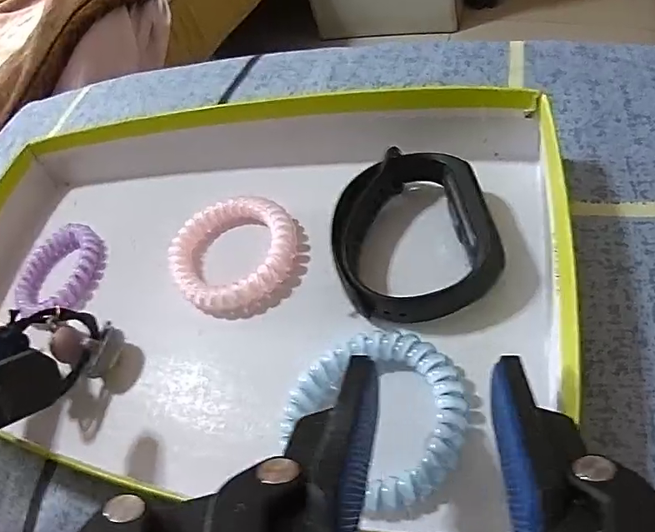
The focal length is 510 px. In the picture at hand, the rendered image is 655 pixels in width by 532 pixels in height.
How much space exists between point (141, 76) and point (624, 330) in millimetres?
333

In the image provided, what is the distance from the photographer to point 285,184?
0.213m

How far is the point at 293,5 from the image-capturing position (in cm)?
135.3

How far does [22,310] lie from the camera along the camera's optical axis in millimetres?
208

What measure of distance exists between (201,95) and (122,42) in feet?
1.807

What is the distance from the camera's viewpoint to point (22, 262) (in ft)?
0.795

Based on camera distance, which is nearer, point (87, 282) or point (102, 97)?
point (87, 282)

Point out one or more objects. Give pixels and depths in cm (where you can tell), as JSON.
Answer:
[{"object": "purple coil ring", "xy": [64, 269]}, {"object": "black cord charm", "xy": [89, 348]}, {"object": "black wristband", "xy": [418, 248], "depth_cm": 17.5}, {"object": "light blue coil ring", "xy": [385, 419]}, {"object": "pink coil ring", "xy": [235, 255]}]

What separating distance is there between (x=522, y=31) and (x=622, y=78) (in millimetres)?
1113

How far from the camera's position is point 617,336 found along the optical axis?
135mm

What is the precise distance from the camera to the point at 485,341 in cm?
14.8

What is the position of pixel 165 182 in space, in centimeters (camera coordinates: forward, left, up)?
(24.0, 8.0, 3.9)

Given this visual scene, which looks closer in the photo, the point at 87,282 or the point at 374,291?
the point at 374,291

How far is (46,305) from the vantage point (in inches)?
7.90

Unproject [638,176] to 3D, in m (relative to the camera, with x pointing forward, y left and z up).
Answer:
(0.166, -0.116, 0.034)

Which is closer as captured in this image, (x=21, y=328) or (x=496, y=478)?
(x=496, y=478)

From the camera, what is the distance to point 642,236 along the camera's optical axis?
0.498 ft

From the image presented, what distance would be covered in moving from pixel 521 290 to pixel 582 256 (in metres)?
0.025
